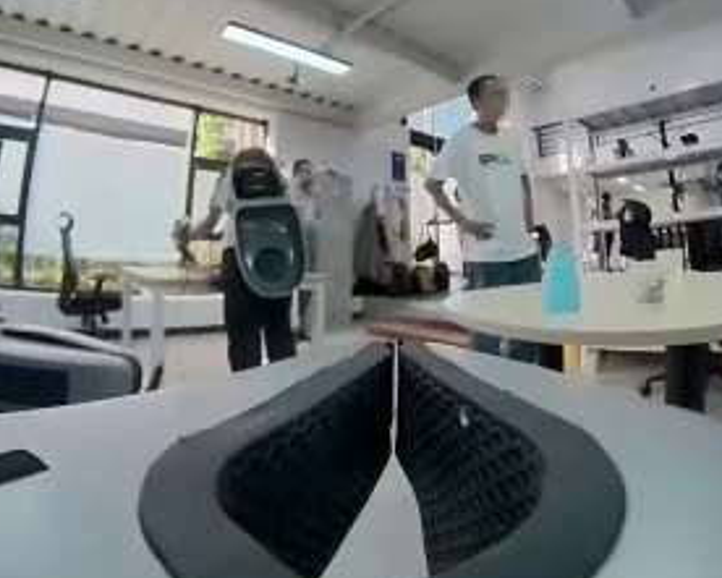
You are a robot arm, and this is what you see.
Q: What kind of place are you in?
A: You are in an indoor workspace that looks like an office or lab, with tables, shelves and large windows.
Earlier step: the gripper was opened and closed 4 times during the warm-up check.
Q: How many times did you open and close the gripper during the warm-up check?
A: You opened and closed the gripper 4 times.
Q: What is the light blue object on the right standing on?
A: It is standing on the round table.
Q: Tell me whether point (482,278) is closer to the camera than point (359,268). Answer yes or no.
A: yes
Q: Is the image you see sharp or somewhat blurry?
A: The image is somewhat blurry, with soft detail throughout.
